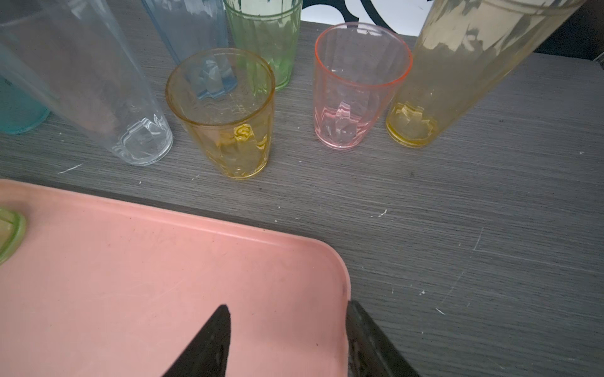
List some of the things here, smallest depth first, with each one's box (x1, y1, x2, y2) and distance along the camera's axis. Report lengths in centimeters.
1. clear plastic cup: [0, 0, 173, 165]; 13.6 cm
2. pink plastic cup: [313, 22, 412, 149]; 18.3 cm
3. pink tray: [0, 179, 350, 377]; 18.3 cm
4. green plastic cup: [224, 0, 302, 90]; 21.7 cm

